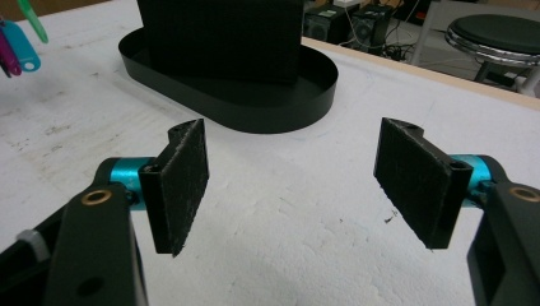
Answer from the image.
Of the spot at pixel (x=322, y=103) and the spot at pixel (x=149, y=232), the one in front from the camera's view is the spot at pixel (x=149, y=232).
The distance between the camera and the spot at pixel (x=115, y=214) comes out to 2.5 inches.
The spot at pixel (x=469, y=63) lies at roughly 72.2 inches from the camera.
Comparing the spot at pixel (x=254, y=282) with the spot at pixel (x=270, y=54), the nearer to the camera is the spot at pixel (x=254, y=282).
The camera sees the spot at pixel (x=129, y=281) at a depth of 1.9 inches.
